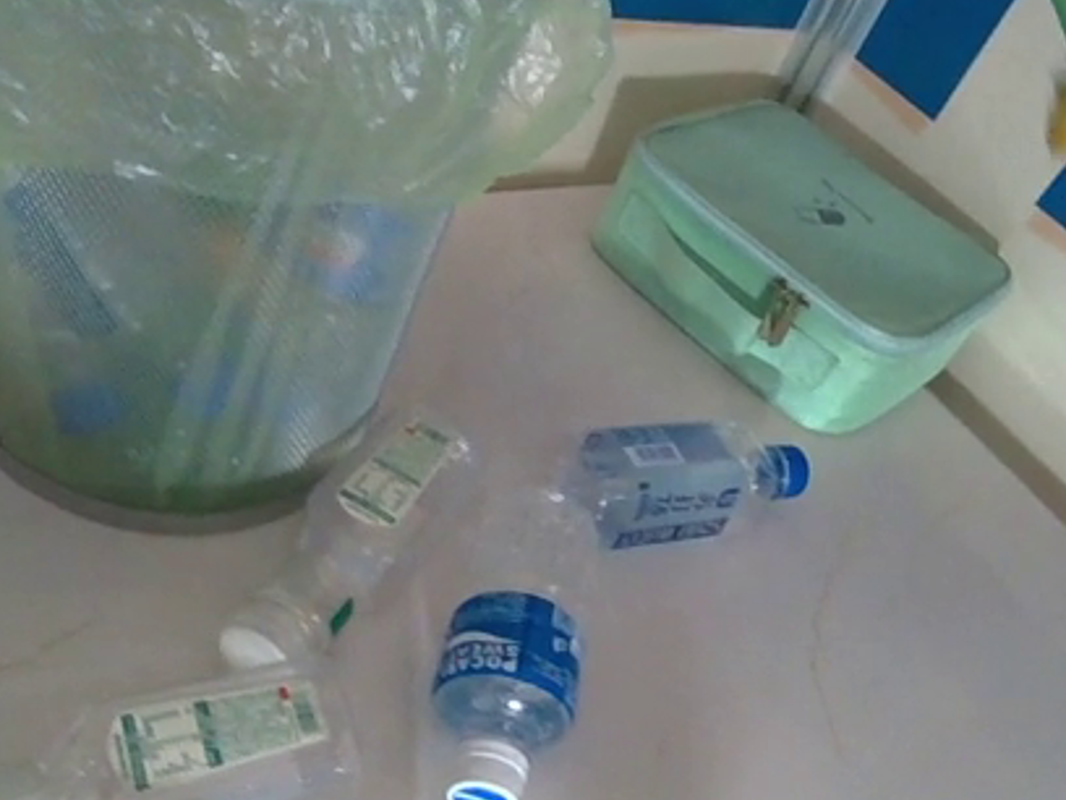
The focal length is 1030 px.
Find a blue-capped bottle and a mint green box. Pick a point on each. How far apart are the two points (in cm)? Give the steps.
Blue-capped bottle: at (510, 665), depth ≈ 42.9 cm
Mint green box: at (813, 275), depth ≈ 67.2 cm
Offset in the image plane ≈ 29.7 cm
Depth offset = 67.2 − 42.9 = 24.3 cm
Total distance = √(offset in the image plane² + depth offset²) = √(29.7² + 24.3²) = 38.4 cm
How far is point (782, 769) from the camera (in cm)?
51.2
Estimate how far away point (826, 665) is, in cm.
57.0
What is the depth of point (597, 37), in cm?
38.2
